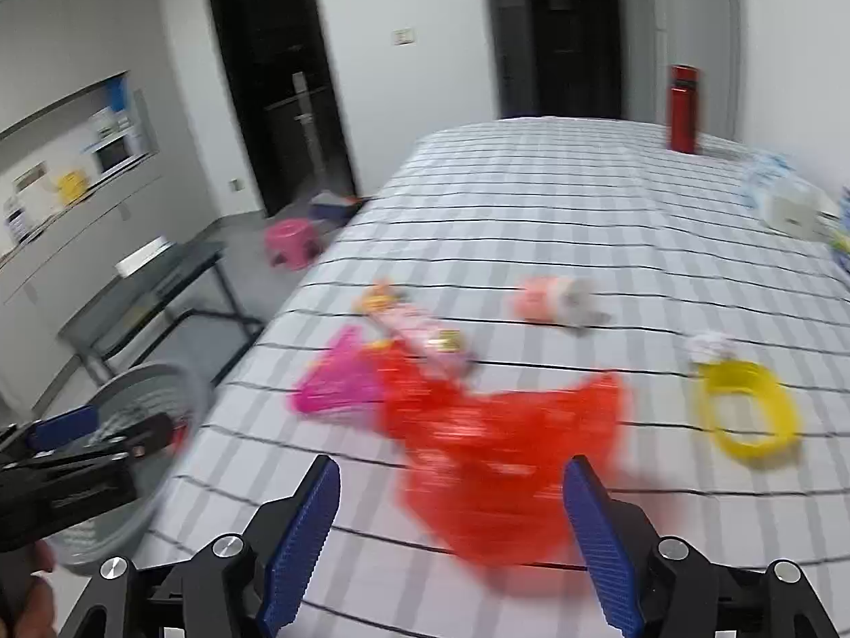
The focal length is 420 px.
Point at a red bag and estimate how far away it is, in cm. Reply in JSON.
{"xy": [488, 461], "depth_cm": 16.2}
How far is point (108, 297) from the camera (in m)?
1.279
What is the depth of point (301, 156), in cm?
287.2
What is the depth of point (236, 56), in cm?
191.6
